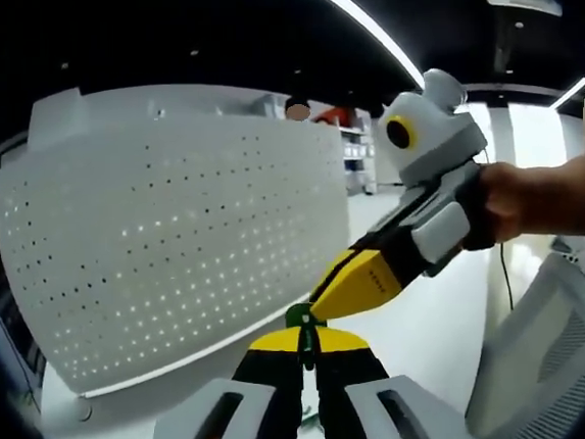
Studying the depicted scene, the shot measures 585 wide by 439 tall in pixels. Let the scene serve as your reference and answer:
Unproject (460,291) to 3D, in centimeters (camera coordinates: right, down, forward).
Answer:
(35.4, 15.1, 33.9)

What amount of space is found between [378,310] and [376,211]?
36.38 inches

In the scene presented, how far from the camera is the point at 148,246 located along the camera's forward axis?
24.5 centimetres

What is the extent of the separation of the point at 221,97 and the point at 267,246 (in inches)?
121.59

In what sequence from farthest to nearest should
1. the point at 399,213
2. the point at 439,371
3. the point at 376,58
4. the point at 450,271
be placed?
the point at 376,58 → the point at 450,271 → the point at 439,371 → the point at 399,213

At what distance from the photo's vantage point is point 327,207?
480 mm

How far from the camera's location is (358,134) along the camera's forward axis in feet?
13.805

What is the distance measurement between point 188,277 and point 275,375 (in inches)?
10.59

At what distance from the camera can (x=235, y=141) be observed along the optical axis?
0.321m

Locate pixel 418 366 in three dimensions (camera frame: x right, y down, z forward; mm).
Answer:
(171, 203, 212)

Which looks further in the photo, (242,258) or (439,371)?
(242,258)

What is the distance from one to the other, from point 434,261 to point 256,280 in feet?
1.039

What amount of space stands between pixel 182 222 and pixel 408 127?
0.288 m

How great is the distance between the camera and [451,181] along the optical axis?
10.4cm

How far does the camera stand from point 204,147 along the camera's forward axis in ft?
0.948

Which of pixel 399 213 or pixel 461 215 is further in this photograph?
pixel 399 213

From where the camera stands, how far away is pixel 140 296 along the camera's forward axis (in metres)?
0.234

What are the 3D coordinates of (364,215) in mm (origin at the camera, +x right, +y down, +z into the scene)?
(399, -21, 1153)

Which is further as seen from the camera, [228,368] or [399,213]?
[228,368]

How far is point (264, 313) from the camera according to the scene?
38.2 cm

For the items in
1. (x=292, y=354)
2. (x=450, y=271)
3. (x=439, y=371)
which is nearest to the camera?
(x=292, y=354)

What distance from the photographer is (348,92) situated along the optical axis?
3.792m

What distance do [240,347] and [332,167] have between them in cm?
41.5
